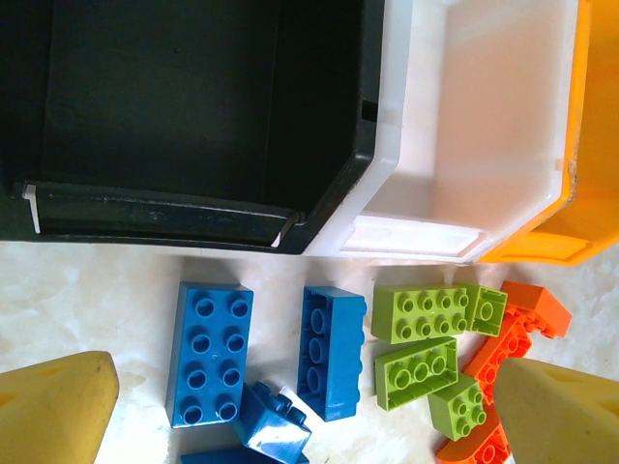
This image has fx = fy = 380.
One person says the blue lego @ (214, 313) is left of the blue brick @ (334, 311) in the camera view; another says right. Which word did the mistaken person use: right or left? right
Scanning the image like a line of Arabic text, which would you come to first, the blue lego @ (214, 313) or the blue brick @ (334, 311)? the blue brick
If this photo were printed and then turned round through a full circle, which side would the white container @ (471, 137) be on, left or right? right
